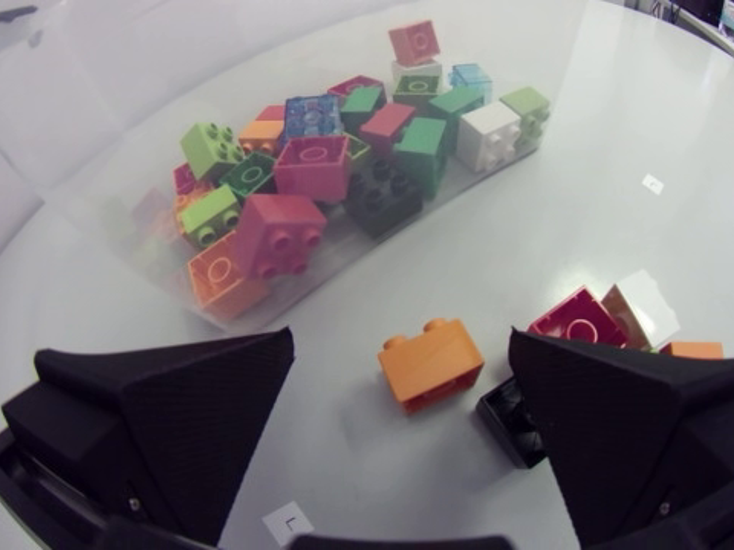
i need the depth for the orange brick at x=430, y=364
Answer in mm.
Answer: 110 millimetres
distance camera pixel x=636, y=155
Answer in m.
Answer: 0.185 metres
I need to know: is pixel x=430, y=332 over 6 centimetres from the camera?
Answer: yep
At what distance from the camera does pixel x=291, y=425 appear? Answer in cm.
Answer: 13.7 centimetres
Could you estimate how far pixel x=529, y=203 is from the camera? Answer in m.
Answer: 0.177 metres
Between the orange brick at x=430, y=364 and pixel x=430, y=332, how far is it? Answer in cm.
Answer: 1.2 centimetres
